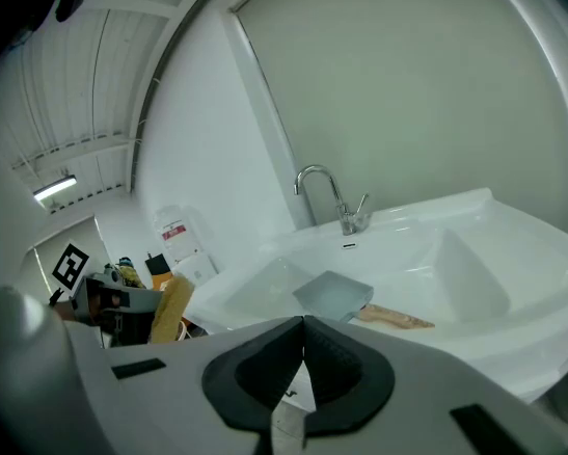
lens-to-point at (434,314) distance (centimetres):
21.2
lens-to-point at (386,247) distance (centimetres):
41.5
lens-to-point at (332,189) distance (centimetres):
50.7
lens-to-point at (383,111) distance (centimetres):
49.3
